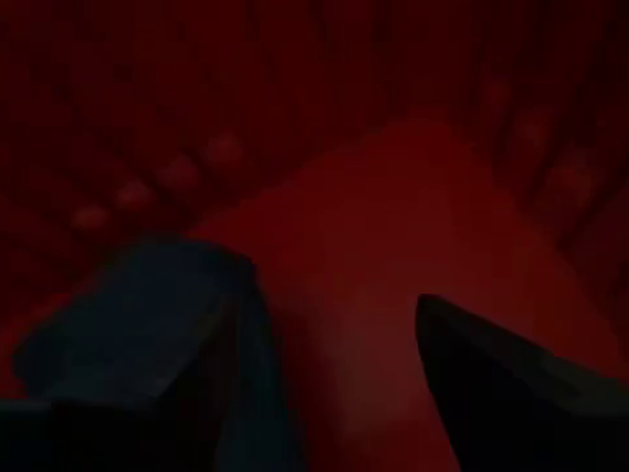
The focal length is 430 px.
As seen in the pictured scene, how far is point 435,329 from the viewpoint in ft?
0.309

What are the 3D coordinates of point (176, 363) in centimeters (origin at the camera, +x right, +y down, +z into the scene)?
(-2.2, 2.0, 6.6)

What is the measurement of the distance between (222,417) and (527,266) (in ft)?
0.677

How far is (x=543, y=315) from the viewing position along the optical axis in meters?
0.230

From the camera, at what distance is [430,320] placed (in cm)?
9.7

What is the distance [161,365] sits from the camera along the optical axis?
0.213ft

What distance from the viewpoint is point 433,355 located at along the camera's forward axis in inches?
3.78

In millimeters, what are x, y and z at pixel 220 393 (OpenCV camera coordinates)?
(-20, 33, 87)

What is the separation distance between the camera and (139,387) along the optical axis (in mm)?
59

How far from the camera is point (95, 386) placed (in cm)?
5.8

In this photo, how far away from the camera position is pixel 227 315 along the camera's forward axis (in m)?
0.091

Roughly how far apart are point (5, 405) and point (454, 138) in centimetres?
29.4

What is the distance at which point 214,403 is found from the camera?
0.083 meters

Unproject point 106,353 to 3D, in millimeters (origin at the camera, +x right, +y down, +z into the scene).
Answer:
(-78, 44, 153)
